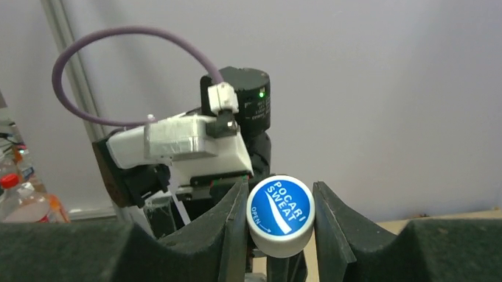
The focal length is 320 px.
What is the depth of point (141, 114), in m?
0.786
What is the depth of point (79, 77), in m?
0.700
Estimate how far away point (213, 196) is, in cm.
24.5
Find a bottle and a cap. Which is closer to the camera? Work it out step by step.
Bottle: pixel (26, 204), depth ≈ 70.4 cm
Cap: pixel (280, 201), depth ≈ 12.2 cm
Depths: 12.2 < 70.4
Closer to the camera: cap
